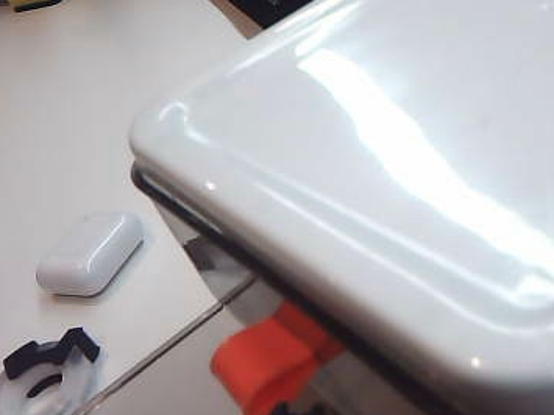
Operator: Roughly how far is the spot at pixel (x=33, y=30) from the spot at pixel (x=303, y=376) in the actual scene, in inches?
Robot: 31.7 in
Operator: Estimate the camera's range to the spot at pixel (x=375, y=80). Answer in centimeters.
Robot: 14.6 cm
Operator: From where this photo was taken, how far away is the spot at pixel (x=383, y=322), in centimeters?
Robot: 9.7 cm
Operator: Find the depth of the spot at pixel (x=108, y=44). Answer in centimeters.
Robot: 72.3 cm
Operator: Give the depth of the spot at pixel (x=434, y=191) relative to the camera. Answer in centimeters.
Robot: 11.1 cm
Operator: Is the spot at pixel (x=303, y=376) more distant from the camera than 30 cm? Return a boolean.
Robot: false
